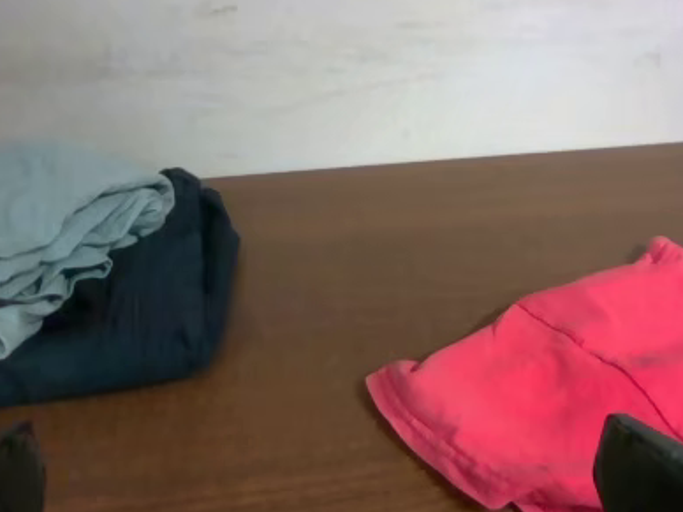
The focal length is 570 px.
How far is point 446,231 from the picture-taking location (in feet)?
1.639

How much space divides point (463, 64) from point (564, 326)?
12.95 inches

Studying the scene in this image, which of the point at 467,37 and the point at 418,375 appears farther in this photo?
the point at 467,37

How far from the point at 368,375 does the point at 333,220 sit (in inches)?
8.40

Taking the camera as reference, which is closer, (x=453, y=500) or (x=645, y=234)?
(x=453, y=500)

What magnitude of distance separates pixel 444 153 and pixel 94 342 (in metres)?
0.430

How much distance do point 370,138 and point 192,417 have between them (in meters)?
0.379

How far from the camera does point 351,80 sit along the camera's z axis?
0.576 meters

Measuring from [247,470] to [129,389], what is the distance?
0.326 feet

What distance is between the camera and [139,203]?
1.353ft

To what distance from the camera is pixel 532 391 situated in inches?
12.34

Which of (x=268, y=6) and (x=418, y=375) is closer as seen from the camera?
(x=418, y=375)

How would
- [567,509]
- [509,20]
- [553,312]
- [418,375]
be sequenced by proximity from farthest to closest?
[509,20] > [553,312] > [418,375] > [567,509]

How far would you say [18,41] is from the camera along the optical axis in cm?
52.0

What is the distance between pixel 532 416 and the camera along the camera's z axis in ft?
0.986

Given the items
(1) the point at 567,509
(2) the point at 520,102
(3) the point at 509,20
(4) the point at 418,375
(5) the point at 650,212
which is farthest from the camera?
(2) the point at 520,102

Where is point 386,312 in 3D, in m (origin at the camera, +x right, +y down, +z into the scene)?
(0.031, 0.039, 0.404)

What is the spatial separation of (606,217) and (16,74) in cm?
56.5

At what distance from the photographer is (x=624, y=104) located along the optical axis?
62.4 cm

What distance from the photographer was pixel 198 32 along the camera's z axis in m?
0.536

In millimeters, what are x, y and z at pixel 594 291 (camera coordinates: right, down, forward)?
(165, 23, 379)

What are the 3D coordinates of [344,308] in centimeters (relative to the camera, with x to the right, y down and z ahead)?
(0.1, 3.7, 40.9)

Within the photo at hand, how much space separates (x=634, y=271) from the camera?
1.286ft
